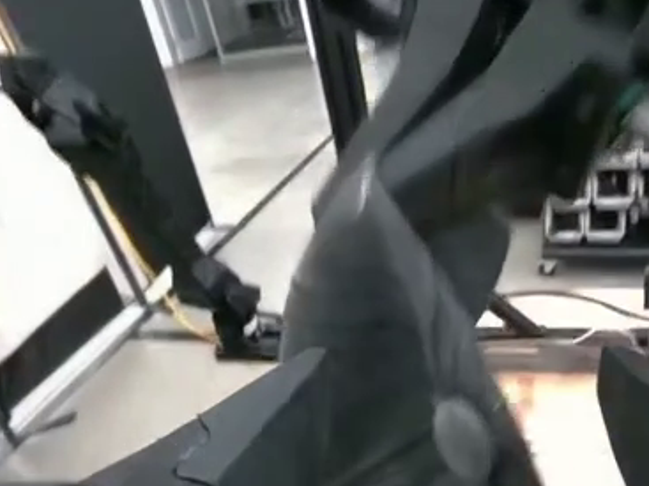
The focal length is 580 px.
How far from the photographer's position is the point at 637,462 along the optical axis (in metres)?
0.081

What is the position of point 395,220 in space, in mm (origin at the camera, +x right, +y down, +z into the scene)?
(16, -5, 127)

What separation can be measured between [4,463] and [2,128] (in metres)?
1.211

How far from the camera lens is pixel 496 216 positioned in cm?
15.7

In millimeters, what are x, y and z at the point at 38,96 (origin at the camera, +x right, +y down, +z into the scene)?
(-280, -144, 613)

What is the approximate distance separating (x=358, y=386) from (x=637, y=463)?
0.066 metres

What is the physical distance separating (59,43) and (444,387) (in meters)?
2.847

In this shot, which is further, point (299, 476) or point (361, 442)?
point (361, 442)

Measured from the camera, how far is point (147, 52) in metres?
3.100

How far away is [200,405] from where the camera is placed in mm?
2137

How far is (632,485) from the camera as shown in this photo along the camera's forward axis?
0.083m

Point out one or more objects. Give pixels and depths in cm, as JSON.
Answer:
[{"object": "hanging hat", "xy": [404, 304], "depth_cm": 12.6}]

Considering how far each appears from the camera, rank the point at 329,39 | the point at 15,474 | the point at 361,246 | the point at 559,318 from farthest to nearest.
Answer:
1. the point at 15,474
2. the point at 559,318
3. the point at 329,39
4. the point at 361,246

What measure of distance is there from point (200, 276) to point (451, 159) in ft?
2.057

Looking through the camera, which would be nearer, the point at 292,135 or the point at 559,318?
the point at 559,318

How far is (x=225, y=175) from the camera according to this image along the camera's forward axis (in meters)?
4.080

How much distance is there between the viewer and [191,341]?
8.361 feet

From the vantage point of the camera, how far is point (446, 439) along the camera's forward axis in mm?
129
